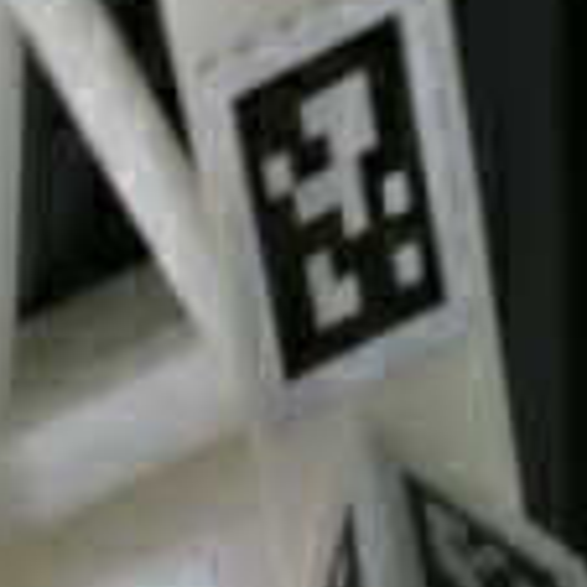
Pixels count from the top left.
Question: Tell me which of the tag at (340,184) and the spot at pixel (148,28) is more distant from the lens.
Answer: spot at pixel (148,28)

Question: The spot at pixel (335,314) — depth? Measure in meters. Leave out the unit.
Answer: 0.097

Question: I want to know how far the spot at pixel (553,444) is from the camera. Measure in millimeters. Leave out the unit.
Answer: 204

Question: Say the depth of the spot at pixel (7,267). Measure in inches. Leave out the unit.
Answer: 4.5

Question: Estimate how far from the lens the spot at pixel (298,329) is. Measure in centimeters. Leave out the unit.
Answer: 9.7

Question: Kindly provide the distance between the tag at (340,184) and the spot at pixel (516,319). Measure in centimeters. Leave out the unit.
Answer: 11.6

